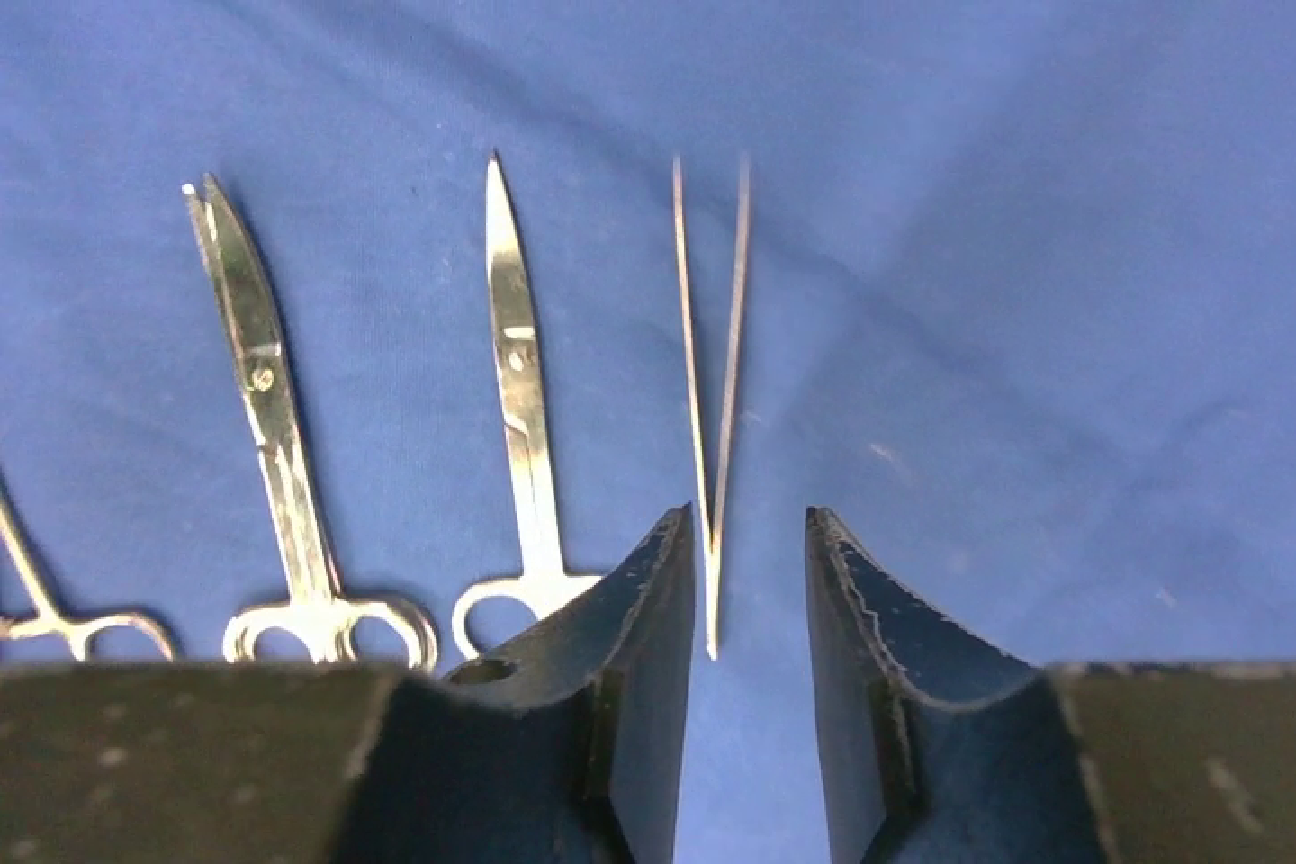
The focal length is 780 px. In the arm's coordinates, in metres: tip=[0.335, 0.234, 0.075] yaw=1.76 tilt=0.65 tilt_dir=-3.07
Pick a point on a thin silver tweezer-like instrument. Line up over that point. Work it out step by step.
Thin silver tweezer-like instrument: at (711, 513)
Spot straight below the gripper: (733, 449)
Error right in the image ≈ -0.006 m
Error up in the image ≈ -0.018 m
Image right, in the arm's axes = (cos(yaw), sin(yaw)) = (cos(1.76), sin(1.76)) = (-0.188, 0.982)
Image up, in the arm's axes = (-sin(yaw), cos(yaw)) = (-0.982, -0.188)
Move = error right * image right + error up * image up = -0.006 * (-0.188, 0.982) + (-0.018) * (-0.982, -0.188) = (0.019, -0.003) m
Target = tip + move = (0.335, 0.234) + (0.019, -0.003) = (0.354, 0.231) m
Length of the move = sqrt(0.019^2 + (-0.003)^2) = 0.019 m
Lined up already (within 0.02 m)? 0.019 < 0.02, so yes
